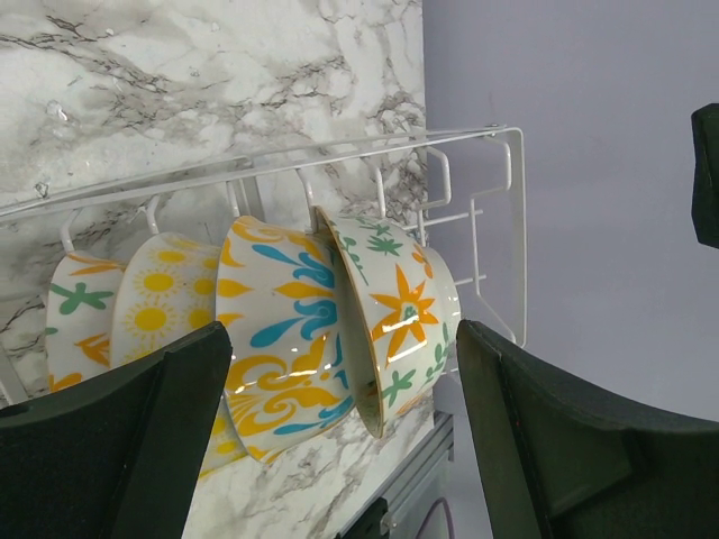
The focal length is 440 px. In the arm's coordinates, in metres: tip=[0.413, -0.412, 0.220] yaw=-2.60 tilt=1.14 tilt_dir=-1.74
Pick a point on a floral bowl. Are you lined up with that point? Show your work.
Floral bowl: pixel (288, 393)
Going straight down, the gripper lands at: (273, 318)
Offset right in the image ≈ 0.004 m
Offset up in the image ≈ -0.030 m
Image right, in the arm's axes = (cos(yaw), sin(yaw)) = (cos(-2.60), sin(-2.60)) = (-0.857, -0.516)
Image up, in the arm's axes = (-sin(yaw), cos(yaw)) = (0.516, -0.857)
Move = offset right × image right + offset up × image up = 0.004 × (-0.857, -0.516) + (-0.030) × (0.516, -0.857) = (-0.019, 0.024) m
Goal = tip + move = (0.413, -0.412) + (-0.019, 0.024) = (0.394, -0.388) m
Length of the move = √((-0.019)² + 0.024²) = 0.031 m
Lined up (within 0.02 m)? 0.031 ≥ 0.02, so no
